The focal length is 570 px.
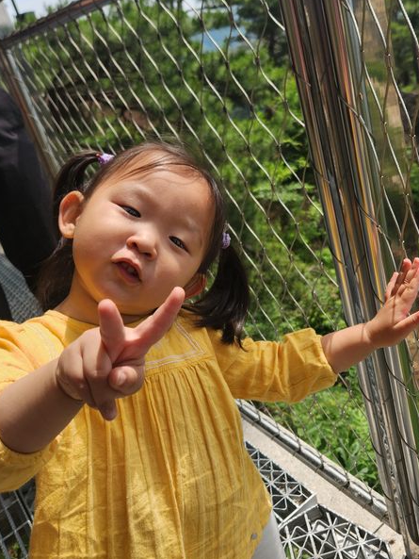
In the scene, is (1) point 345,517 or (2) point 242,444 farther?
(1) point 345,517

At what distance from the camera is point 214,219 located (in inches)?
36.2

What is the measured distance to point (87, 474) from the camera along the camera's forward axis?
0.83m

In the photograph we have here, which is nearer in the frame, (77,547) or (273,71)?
(77,547)

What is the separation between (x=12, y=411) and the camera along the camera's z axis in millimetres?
659

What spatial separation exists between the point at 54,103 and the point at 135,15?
189cm

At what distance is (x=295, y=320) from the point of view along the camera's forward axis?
11.9 feet

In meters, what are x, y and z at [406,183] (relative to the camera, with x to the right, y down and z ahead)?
(0.30, -0.15, 0.87)

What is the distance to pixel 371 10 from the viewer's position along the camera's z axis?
0.79 m

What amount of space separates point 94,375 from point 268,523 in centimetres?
64

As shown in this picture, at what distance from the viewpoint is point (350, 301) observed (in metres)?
1.05

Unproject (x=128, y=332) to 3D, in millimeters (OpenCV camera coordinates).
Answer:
(-84, 55, 608)

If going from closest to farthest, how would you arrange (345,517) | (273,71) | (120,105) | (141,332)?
(141,332), (345,517), (120,105), (273,71)

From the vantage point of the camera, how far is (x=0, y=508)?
1.49 m

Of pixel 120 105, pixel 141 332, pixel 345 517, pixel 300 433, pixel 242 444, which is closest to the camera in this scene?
pixel 141 332

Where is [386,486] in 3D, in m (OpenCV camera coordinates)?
(0.39, 0.45, 1.24)

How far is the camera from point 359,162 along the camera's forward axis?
2.92 ft

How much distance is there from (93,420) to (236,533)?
32 centimetres

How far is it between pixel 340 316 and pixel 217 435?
122 inches

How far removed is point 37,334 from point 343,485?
982 mm

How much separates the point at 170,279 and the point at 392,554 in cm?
92

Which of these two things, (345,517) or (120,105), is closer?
(345,517)

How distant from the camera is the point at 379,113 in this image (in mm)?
858
